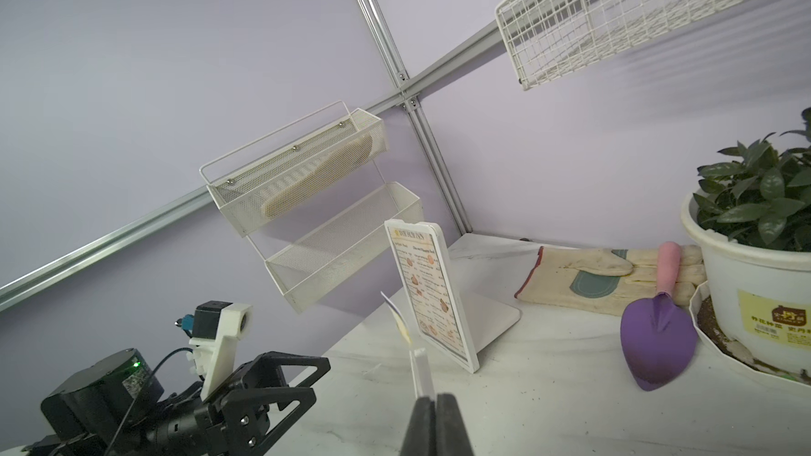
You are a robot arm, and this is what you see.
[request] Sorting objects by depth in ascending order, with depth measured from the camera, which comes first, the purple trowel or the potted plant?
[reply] the potted plant
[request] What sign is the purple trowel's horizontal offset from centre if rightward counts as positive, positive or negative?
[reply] positive
